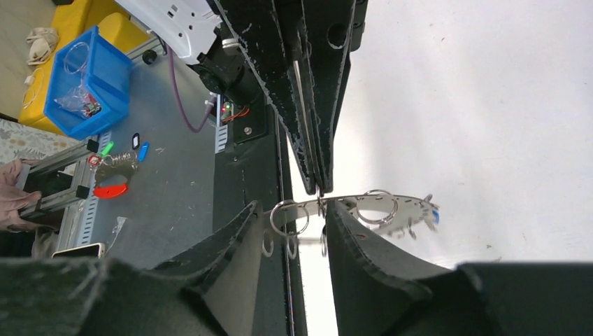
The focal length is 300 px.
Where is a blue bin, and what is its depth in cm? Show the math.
Position in the image: (108, 71)
Edges: (53, 122), (122, 53)
Apparent size = √((122 - 53)² + (122 - 53)²) = 98 px
Real size ≈ 24.5 cm
Distance from the camera = focal length × real size / apparent size = 300 × 24.5 / 98 = 75.0 cm
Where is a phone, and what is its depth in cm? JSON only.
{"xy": [93, 250], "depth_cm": 62.2}
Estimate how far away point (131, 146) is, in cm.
70.4
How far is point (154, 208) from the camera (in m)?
0.598
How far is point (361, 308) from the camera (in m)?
0.068
